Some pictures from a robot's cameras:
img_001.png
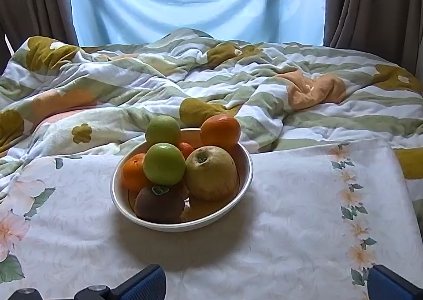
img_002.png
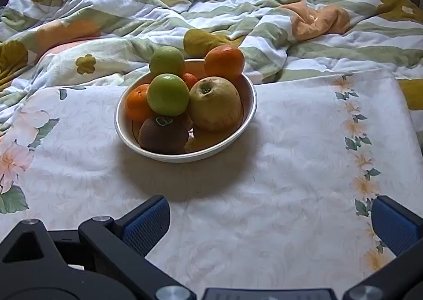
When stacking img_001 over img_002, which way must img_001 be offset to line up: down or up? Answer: up
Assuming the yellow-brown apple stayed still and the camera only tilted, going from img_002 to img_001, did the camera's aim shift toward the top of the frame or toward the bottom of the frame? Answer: toward the top of the frame
